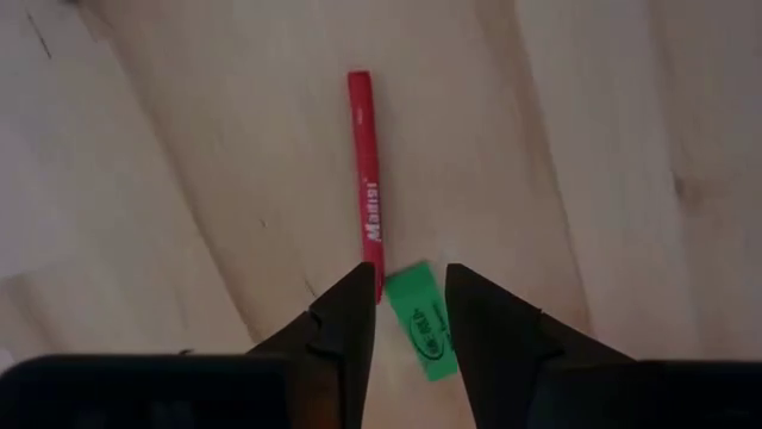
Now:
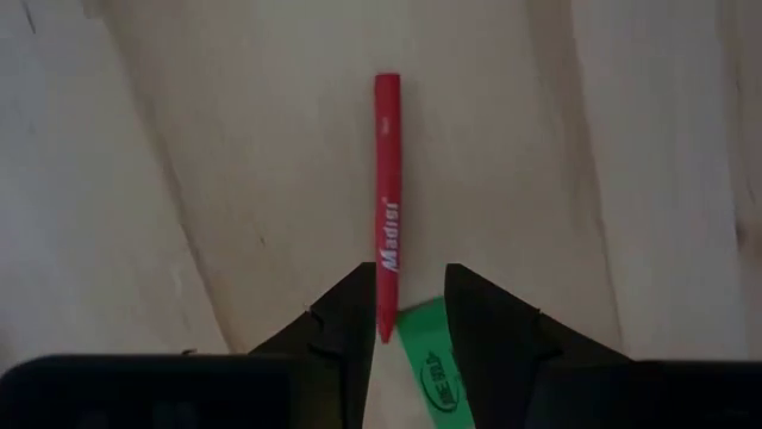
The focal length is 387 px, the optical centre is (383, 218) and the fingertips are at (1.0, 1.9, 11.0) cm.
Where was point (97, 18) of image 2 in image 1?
[103, 40]
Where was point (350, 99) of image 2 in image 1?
[326, 94]
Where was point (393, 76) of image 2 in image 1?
[364, 73]
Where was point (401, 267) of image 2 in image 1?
[385, 238]
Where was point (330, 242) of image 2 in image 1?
[321, 221]
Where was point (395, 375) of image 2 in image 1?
[388, 331]
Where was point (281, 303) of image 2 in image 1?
[285, 277]
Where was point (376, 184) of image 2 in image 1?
[356, 167]
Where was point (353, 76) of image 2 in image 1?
[326, 73]
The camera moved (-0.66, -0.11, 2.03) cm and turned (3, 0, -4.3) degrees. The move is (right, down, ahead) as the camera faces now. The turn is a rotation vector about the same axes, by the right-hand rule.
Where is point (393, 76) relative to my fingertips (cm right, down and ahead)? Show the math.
Same point in image 1: (364, 73)
Lens distortion: small
Corrected for the turn = (364, 73) rotated by (-3, 0, 4.3) degrees = (374, 95)
Disparity in x = 374 - 393 = -19 px
Pixels from centre = 374 - 383 = -9 px
Depth = (focal length × move right - pixels from centre × move ahead) / disparity = (387 × (-0.66) - (-9) × 2.03) / (-19) = (-255.42 - (-18.27)) / (-19) = -237.15 / (-19) = 12.5 cm
Right of the camera = (x - centre x) × depth / focal length = (393 - 383) × 12.5 / 387 = 0.3 cm
Down from the camera = (y - centre y) × depth / focal length = (76 - 218) × 12.5 / 387 = -4.6 cm
Offset = (right, down, depth) - fingertips = (0.3, -4.6, 12.5) - (1.0, 1.9, 11.0) = (-0.7, -6.5, 1.5) cm
Between the fingers? no
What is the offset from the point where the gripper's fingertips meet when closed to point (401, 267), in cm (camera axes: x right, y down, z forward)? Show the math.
Same point in image 1: (385, 238)
Lens distortion: small
Corrected for the turn = (385, 238) rotated by (-3, 0, 4.3) degrees = (383, 258)
Disparity in x = 383 - 401 = -18 px
Pixels from centre = 383 - 383 = 0 px
Depth = (focal length × move right - pixels from centre × move ahead) / disparity = (387 × (-0.66) - 0 × 2.03) / (-18) = (-255.42 - 0) / (-18) = -255.42 / (-18) = 14.2 cm
Right of the camera = (x - centre x) × depth / focal length = (401 - 383) × 14.2 / 387 = 0.7 cm
Down from the camera = (y - centre y) × depth / focal length = (267 - 218) × 14.2 / 387 = 1.8 cm
Offset = (right, down, depth) - fingertips = (0.7, 1.8, 14.2) - (1.0, 1.9, 11.0) = (-0.3, -0.1, 3.2) cm
Between the fingers? no
